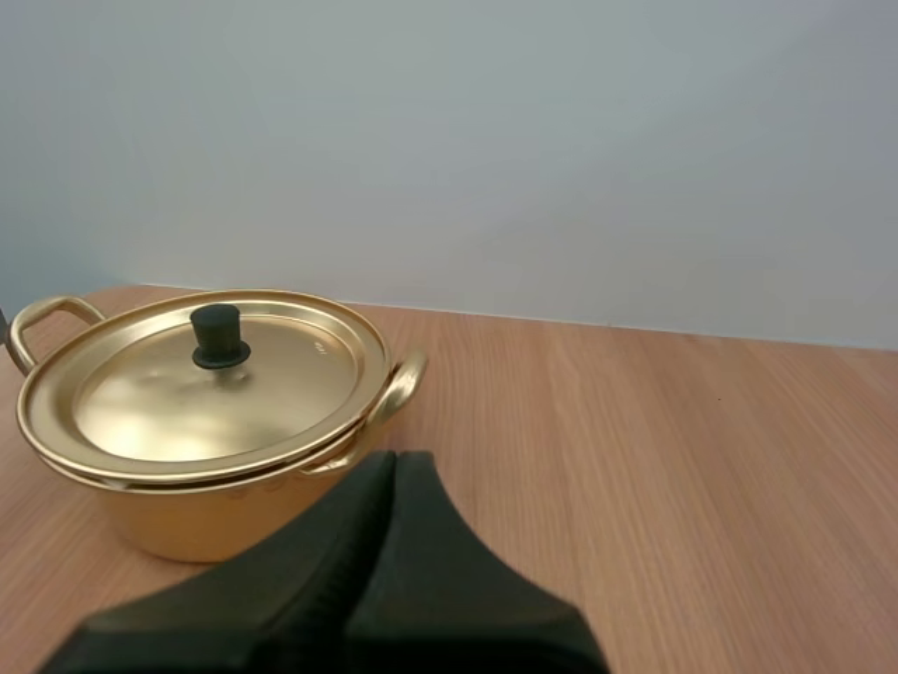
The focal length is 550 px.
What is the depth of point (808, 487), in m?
0.332
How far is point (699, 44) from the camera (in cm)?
38.5
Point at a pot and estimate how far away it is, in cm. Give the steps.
Pixel: (184, 492)
Edges: (22, 435), (389, 419)
Apparent size = √((389 - 22)² + (435 - 419)²) = 367 px
True size ≈ 15.0 cm
Depth = focal length × true size / apparent size = 550 × 15.0 / 367 = 22.5 cm
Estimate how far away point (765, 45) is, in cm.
38.4
